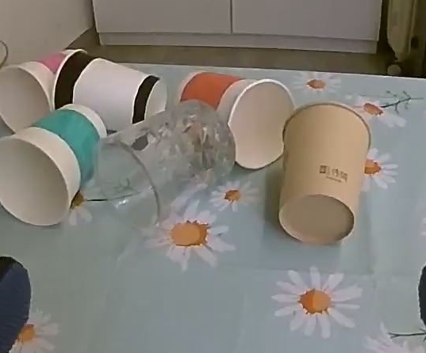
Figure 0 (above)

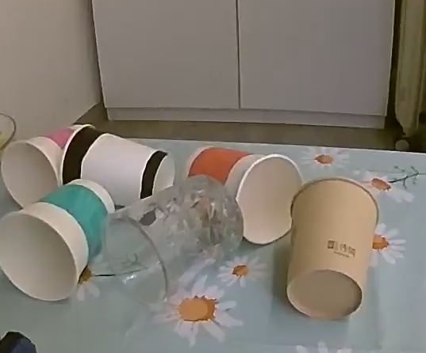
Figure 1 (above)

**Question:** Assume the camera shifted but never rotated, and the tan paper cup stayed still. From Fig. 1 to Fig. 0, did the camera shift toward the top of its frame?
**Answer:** No

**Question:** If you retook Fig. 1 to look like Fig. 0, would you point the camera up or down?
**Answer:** Down

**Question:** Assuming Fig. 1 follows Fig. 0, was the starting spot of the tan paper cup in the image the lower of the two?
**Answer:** No

